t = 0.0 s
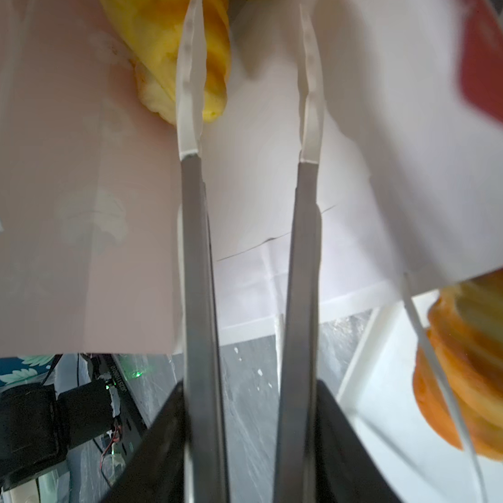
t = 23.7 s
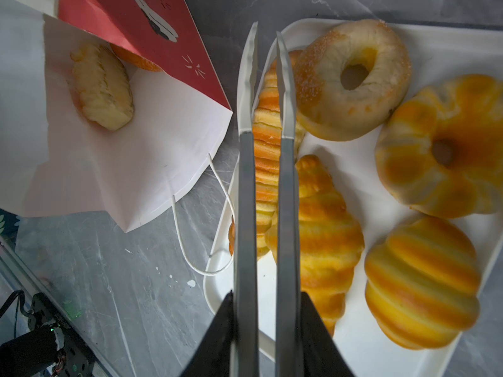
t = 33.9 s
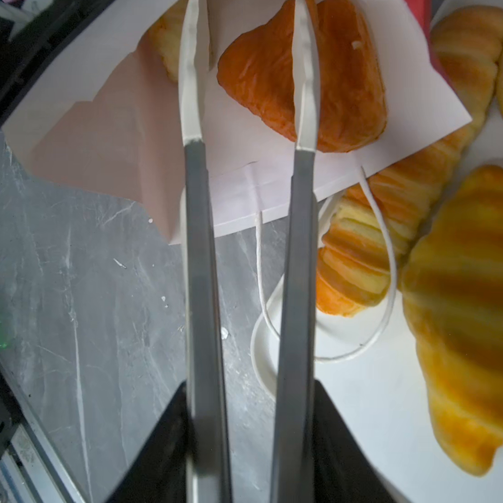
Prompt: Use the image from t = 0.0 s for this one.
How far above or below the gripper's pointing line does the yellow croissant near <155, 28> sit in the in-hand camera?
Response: 3.9 in up

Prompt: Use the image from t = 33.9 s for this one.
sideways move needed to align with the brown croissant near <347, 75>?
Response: 2.1 in to the right

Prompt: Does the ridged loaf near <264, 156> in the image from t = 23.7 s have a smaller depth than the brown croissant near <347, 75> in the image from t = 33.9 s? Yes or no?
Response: No

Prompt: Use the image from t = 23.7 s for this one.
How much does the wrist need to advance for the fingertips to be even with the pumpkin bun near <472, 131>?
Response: 2.7 in

